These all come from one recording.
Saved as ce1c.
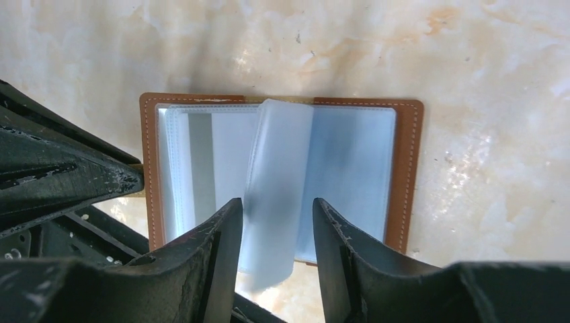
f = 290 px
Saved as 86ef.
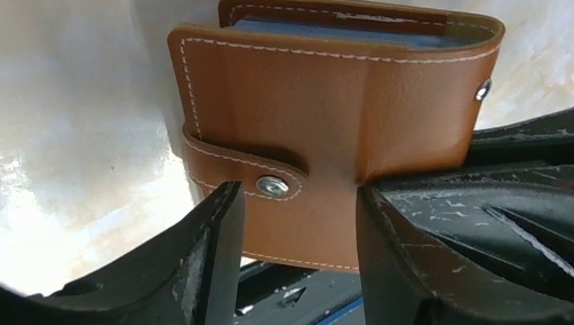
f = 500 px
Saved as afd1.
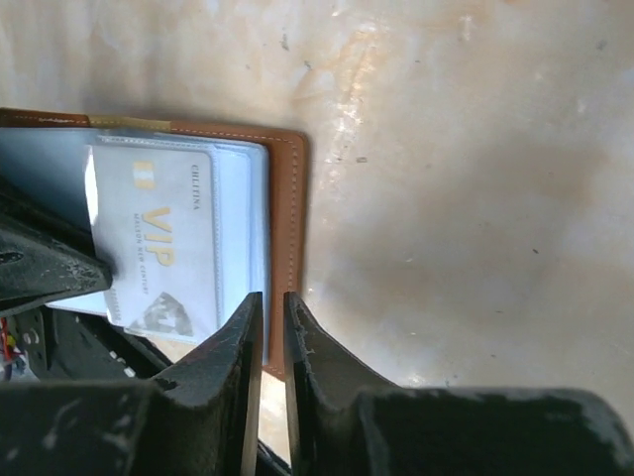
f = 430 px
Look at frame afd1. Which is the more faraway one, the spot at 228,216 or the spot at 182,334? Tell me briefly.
The spot at 182,334 is further.
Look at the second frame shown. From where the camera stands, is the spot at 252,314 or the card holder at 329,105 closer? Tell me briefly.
Closer: the card holder at 329,105
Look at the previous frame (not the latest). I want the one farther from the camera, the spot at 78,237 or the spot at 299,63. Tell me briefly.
I think the spot at 78,237.
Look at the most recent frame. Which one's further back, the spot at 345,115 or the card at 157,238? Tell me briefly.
The card at 157,238 is the more distant one.
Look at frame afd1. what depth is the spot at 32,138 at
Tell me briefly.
6.6 inches from the camera.
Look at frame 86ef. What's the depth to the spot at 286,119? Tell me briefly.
It's 5.2 inches away.
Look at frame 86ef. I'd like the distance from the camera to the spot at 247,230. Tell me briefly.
About 6.7 inches.
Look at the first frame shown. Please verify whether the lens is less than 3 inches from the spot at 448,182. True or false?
false
